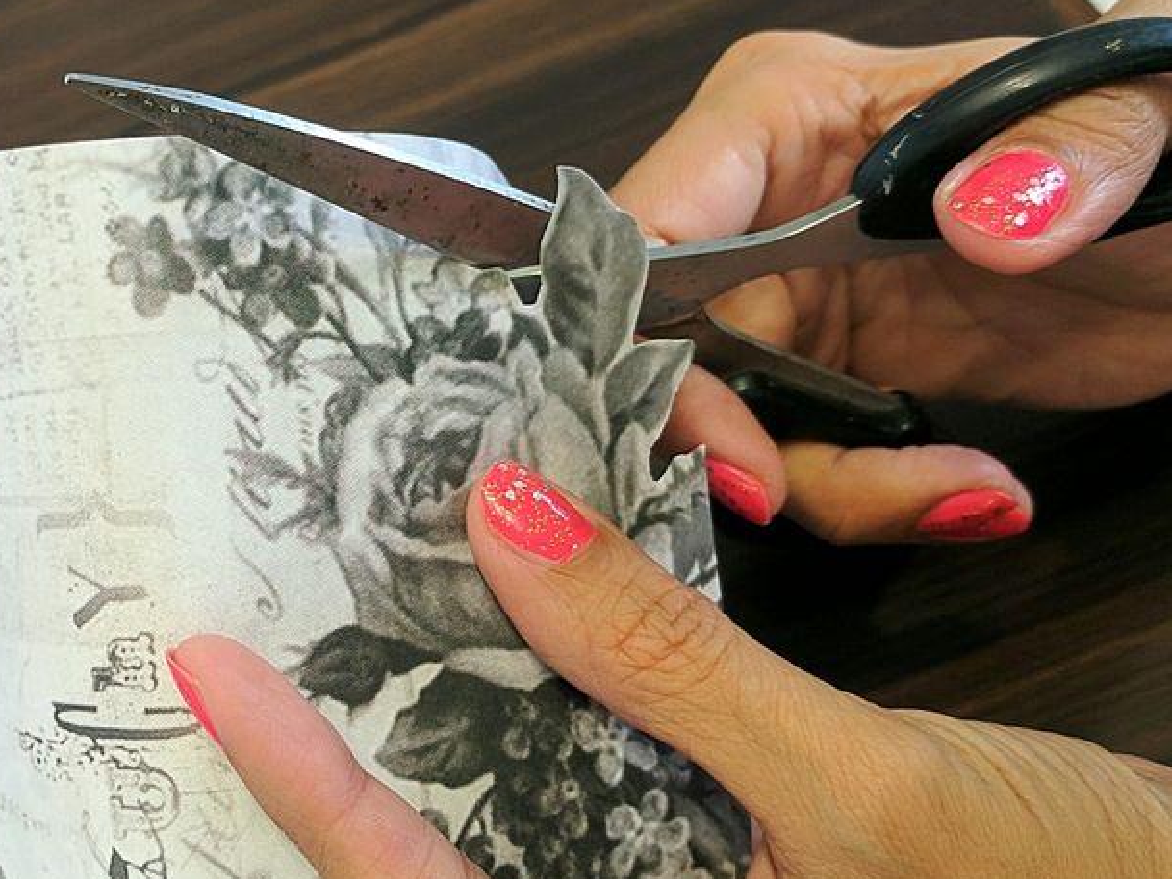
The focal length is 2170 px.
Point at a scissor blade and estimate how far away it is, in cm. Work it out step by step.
Pixel: (347, 170)
Edge pixels: (70, 74), (539, 243)
Size in the image = sqrt((539 - 70)**2 + (243 - 74)**2) = 499 px
Actual size ~ 7.4 cm
Depth = focal length * actual size / size in the image = 2170 * 7.4 / 499 = 32.2 cm
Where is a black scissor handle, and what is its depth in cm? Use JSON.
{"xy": [1065, 75], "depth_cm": 34.7}
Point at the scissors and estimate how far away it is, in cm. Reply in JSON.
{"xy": [778, 249], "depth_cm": 36.4}
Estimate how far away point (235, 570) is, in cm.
32.0
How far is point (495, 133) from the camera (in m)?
0.46
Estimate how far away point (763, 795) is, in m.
0.32
